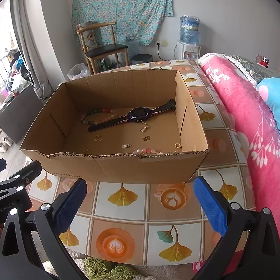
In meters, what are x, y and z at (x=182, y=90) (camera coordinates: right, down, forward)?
(0.085, -0.101, 0.245)

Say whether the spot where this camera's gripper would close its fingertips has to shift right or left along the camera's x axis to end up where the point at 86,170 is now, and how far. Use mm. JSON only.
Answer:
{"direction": "left", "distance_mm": 84}

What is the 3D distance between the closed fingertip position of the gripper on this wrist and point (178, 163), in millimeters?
57

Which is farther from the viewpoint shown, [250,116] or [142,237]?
[250,116]

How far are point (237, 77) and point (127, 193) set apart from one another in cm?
56.9

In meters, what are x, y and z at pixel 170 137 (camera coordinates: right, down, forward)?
(0.068, -0.005, 0.291)

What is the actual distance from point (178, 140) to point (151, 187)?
0.122m

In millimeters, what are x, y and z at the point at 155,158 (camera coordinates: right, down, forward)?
(18, 22, 149)

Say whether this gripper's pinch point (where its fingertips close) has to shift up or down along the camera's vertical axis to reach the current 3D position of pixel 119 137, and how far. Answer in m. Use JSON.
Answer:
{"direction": "up", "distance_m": 0.045}

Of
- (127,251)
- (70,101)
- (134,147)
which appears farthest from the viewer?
(70,101)

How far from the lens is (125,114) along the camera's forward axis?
348mm

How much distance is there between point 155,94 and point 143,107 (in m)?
0.052

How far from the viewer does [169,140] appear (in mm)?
288

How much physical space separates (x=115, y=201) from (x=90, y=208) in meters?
0.051

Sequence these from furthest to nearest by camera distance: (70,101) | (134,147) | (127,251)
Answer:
(70,101)
(134,147)
(127,251)

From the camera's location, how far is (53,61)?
1.128m

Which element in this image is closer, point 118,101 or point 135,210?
point 135,210

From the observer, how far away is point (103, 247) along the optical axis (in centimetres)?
16.4

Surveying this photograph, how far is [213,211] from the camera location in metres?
0.070

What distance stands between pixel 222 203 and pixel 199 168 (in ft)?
0.610

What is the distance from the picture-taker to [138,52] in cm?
150.2

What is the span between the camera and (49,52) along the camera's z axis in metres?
1.016

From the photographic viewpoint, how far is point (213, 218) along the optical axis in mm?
67

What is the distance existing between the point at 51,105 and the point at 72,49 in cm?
177.4

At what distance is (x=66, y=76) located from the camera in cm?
136.3

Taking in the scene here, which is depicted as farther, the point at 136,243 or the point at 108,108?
the point at 108,108

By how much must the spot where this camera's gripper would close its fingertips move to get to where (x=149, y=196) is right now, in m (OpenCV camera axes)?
(0.016, 0.061, 0.092)
